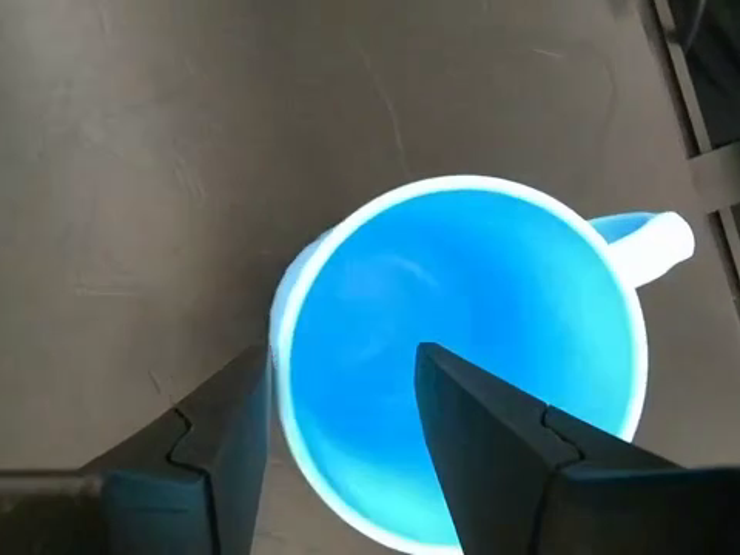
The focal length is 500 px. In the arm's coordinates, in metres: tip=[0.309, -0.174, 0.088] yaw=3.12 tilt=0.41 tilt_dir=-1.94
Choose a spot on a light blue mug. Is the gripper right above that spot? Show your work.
Light blue mug: at (466, 267)
Where the gripper would land: (295, 340)
Offset right in the image ~ 0.054 m
Offset up in the image ~ 0.027 m
Image right, in the arm's axes = (cos(yaw), sin(yaw)) = (cos(3.12), sin(3.12)) = (-1.000, 0.022)
Image up, in the arm's axes = (-sin(yaw), cos(yaw)) = (-0.022, -1.000)
Move = offset right * image right + offset up * image up = 0.054 * (-1.000, 0.022) + 0.027 * (-0.022, -1.000) = (-0.055, -0.026) m
Goal = tip + move = (0.309, -0.174) + (-0.055, -0.026) = (0.254, -0.200) m
Length of the move = sqrt((-0.055)**2 + (-0.026)**2) = 0.061 m
Lined up (within 0.02 m)? 0.061 >= 0.02, so no
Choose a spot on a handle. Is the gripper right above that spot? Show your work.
Handle: at (651, 239)
Where the gripper would land: (295, 340)
Offset right in the image ~ 0.078 m
Offset up in the image ~ 0.031 m
Image right, in the arm's axes = (cos(yaw), sin(yaw)) = (cos(3.12), sin(3.12)) = (-1.000, 0.022)
Image up, in the arm's axes = (-sin(yaw), cos(yaw)) = (-0.022, -1.000)
Move = offset right * image right + offset up * image up = 0.078 * (-1.000, 0.022) + 0.031 * (-0.022, -1.000) = (-0.079, -0.029) m
Goal = tip + move = (0.309, -0.174) + (-0.079, -0.029) = (0.230, -0.203) m
Length of the move = sqrt((-0.079)**2 + (-0.029)**2) = 0.084 m
Lined up (within 0.02 m)? 0.084 >= 0.02, so no
